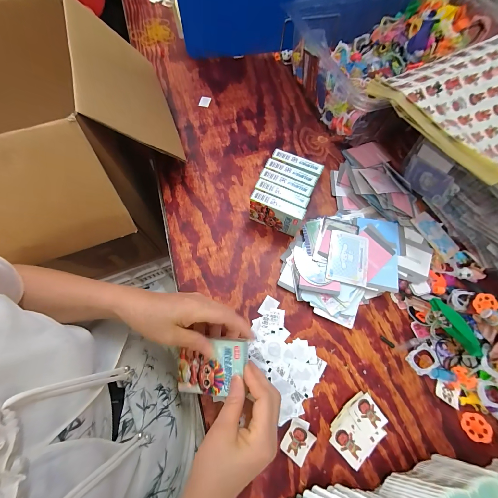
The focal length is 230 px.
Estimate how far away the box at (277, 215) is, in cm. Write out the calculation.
Edge pixels: (249, 203), (301, 224)
Real span: about 9.7 cm
Span in pixels = sqrt((301 - 249)^2 + (224 - 203)^2) = 56 px
Depth = focal length * real span / span in pixels = 230 * 9.7 / 56 = 39.8 cm
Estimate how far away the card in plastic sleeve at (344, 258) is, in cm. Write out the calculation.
Edge pixels: (352, 234), (345, 283)
Real span: about 8.3 cm
Span in pixels = sqrt((352 - 345)^2 + (283 - 234)^2) = 49 px
Depth = focal length * real span / span in pixels = 230 * 8.3 / 49 = 39.0 cm
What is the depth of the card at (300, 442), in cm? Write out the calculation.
Edge pixels: (308, 422), (289, 458)
Real span: about 5.3 cm
Span in pixels = sqrt((308 - 289)^2 + (458 - 422)^2) = 41 px
Depth = focal length * real span / span in pixels = 230 * 5.3 / 41 = 29.7 cm
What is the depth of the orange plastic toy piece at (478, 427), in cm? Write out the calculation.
Edge pixels: (463, 412), (490, 443)
Real span: about 5.5 cm
Span in pixels = sqrt((490 - 463)^2 + (443 - 412)^2) = 41 px
Depth = focal length * real span / span in pixels = 230 * 5.5 / 41 = 30.9 cm
